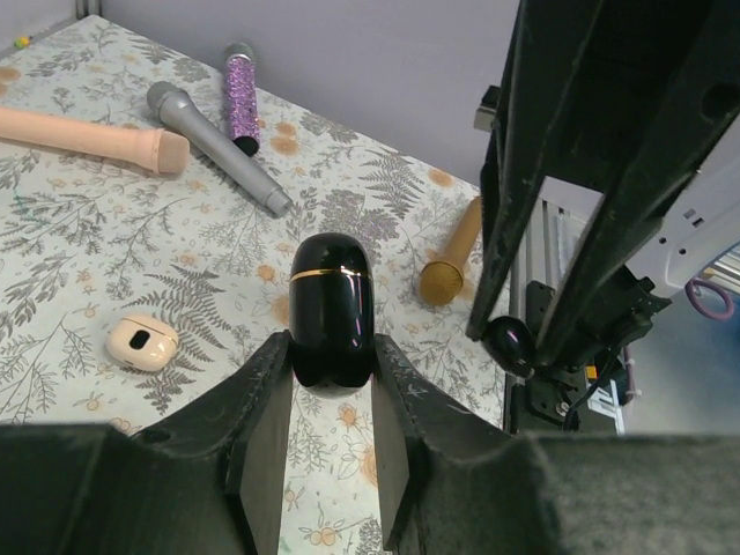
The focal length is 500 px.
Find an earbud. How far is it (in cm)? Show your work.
Pixel: (333, 359)
Endpoints: (331, 234), (331, 397)
Span in the image = 397 - 234 = 163 px
Physical span ~ 4.2 cm
Depth = focal length * physical span / span in the image = 500 * 4.2 / 163 = 12.9 cm
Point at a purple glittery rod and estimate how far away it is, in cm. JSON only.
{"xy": [242, 91], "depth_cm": 67.6}
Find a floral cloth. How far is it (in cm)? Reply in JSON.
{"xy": [20, 242], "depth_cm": 45.9}
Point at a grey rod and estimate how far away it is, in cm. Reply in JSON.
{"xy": [170, 103], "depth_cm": 60.3}
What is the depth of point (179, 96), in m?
0.608
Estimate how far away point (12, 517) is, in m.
0.030
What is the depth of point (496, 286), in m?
0.145
